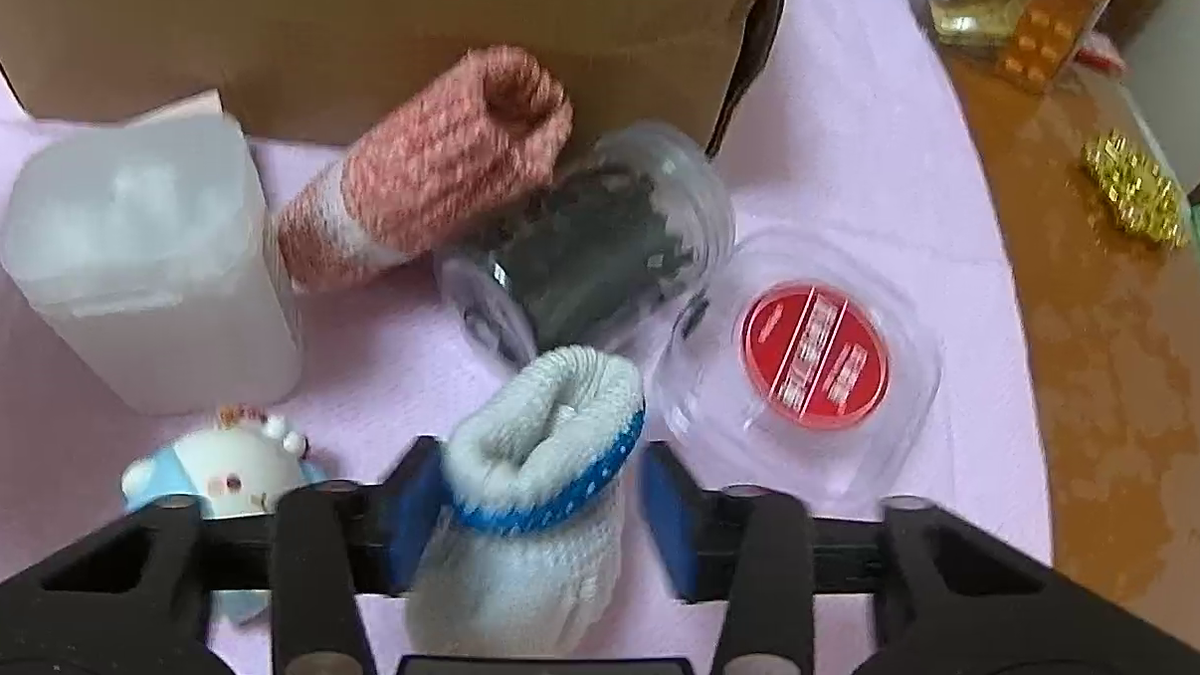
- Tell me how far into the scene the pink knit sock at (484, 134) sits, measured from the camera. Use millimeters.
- It's roughly 177 millimeters from the lens.
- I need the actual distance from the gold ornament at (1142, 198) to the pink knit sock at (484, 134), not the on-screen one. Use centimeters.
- roughly 34.5 centimeters
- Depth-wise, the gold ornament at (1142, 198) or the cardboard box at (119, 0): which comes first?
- the cardboard box
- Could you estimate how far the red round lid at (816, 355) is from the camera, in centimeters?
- Maybe 19.1 centimeters.
